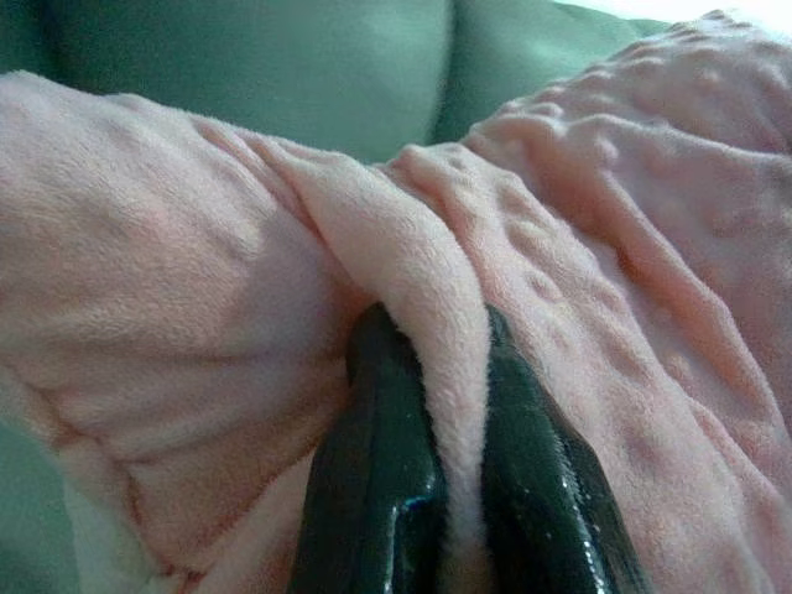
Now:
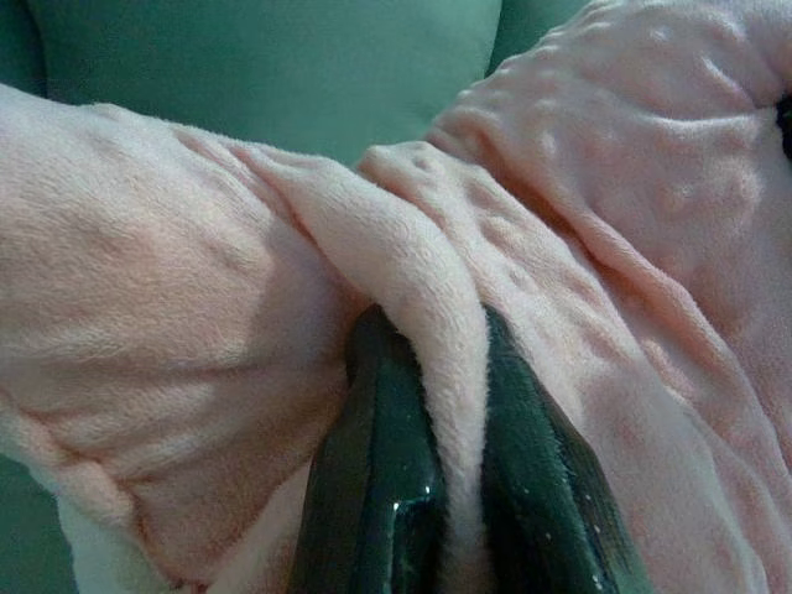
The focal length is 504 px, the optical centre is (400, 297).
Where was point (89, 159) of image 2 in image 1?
moved
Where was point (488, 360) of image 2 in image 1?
on the gripper
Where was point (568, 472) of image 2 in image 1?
on the gripper
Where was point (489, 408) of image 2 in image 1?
on the gripper
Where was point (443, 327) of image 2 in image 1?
moved
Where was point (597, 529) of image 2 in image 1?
on the gripper
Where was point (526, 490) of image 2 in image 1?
on the gripper
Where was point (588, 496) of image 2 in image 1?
on the gripper
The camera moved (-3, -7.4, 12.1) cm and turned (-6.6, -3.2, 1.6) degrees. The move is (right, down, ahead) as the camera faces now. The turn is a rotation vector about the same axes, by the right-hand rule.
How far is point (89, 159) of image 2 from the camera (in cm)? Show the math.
Match in image 1: it moved, so can't triangulate
Estimated depth ≈ 7.8 cm
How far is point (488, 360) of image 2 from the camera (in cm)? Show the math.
Match in image 1: it moves with the camera, so can't triangulate
Estimated depth ≈ 6.9 cm
